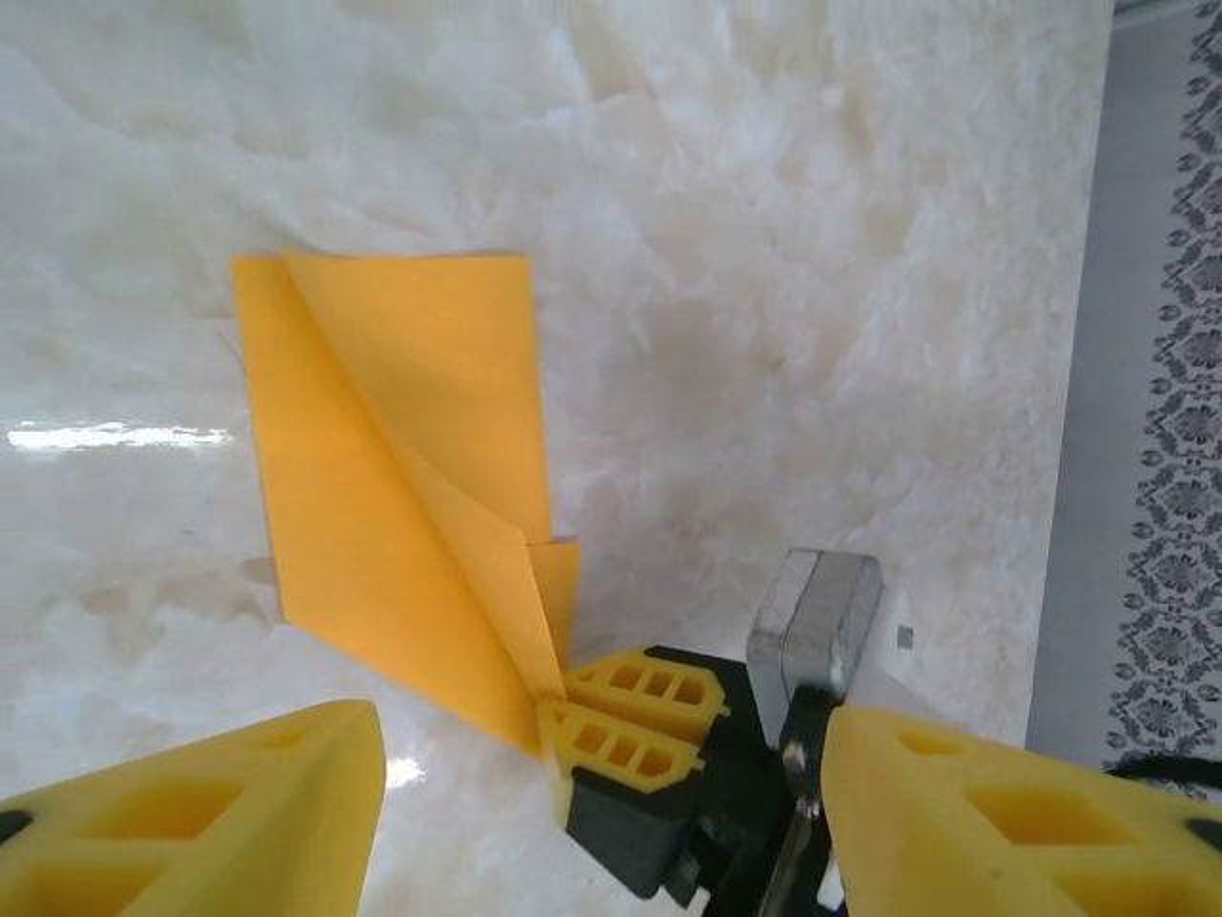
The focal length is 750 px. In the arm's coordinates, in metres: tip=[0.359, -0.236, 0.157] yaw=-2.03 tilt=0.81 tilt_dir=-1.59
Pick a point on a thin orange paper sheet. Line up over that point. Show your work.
Thin orange paper sheet: pixel (392, 367)
Spot straight below the gripper: (229, 537)
Offset right in the picture ≈ 0.047 m
Offset up in the picture ≈ 0.045 m
Picture right, in the arm's axes = (cos(yaw), sin(yaw)) = (cos(-2.03), sin(-2.03)) = (-0.443, -0.896)
Picture up, in the arm's axes = (-sin(yaw), cos(yaw)) = (0.896, -0.443)
Move = offset right * picture right + offset up * picture up = 0.047 * (-0.443, -0.896) + 0.045 * (0.896, -0.443) = (0.019, -0.062) m
Target = tip + move = (0.359, -0.236) + (0.019, -0.062) = (0.378, -0.298) m
Length of the move = sqrt(0.019^2 + (-0.062)^2) = 0.065 m
Lined up already (within 0.02 m)? 0.065 >= 0.02, so no
